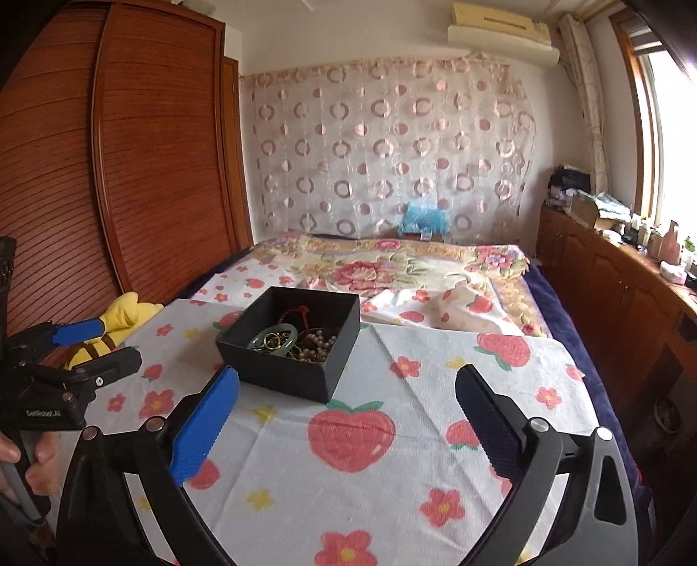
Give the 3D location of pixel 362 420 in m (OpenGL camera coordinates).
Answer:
(0.014, -0.120, -0.234)

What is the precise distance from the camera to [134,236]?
2.412 feet

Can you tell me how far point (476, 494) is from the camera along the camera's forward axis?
151 millimetres

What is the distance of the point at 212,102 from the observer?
0.950 m

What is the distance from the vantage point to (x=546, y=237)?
161.2 cm

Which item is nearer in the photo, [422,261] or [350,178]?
[422,261]

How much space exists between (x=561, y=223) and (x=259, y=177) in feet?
7.926

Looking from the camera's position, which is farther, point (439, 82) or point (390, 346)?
point (439, 82)

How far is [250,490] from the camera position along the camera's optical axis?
168mm

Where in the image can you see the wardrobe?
(109,174)

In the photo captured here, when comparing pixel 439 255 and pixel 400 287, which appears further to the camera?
pixel 439 255

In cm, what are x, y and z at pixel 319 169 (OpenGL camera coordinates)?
(-22.2, 98.2, -196.4)

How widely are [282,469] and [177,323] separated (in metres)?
0.326

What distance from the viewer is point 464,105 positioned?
1.453m

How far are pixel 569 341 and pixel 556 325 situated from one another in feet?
0.295

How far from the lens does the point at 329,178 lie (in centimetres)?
198.3

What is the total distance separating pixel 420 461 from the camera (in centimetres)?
18.9

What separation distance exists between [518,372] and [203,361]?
1.300 ft
